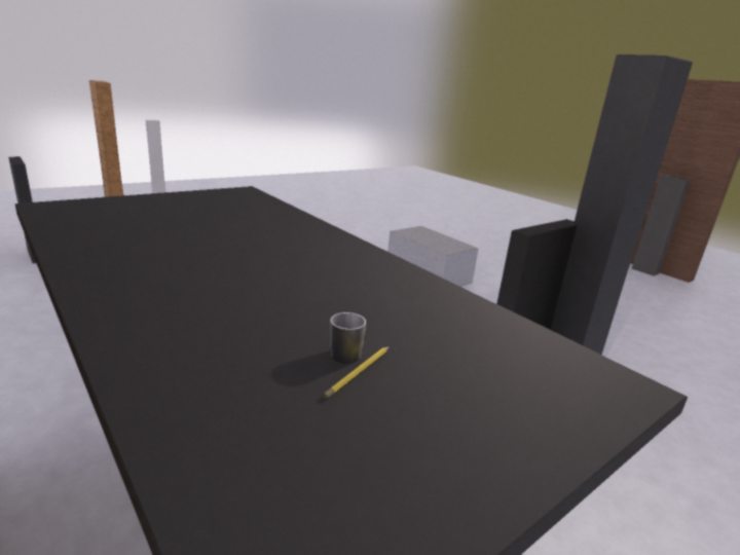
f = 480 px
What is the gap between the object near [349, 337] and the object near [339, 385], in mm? 12
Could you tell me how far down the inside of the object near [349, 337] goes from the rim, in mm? 49
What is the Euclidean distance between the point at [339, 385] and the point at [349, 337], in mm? 66
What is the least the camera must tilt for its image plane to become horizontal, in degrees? 67
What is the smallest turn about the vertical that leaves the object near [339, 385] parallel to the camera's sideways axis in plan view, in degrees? 57
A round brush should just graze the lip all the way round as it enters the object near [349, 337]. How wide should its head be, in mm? 43
